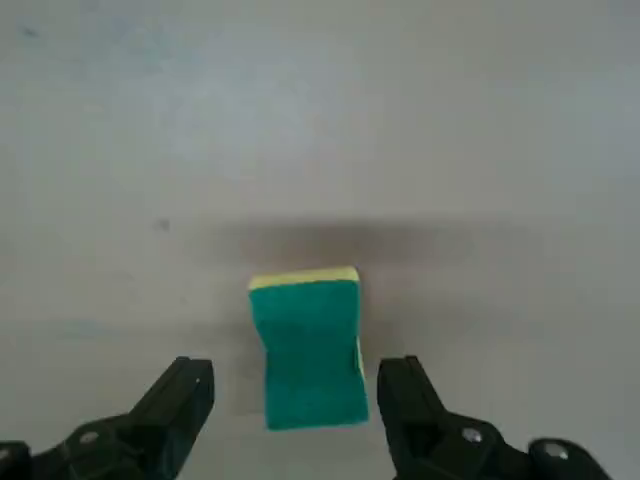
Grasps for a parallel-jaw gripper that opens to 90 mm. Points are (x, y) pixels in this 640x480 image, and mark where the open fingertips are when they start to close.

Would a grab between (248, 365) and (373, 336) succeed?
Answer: Yes

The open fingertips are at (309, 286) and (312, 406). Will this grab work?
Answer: No

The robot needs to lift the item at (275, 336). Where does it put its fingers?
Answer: [[250, 347], [373, 337]]

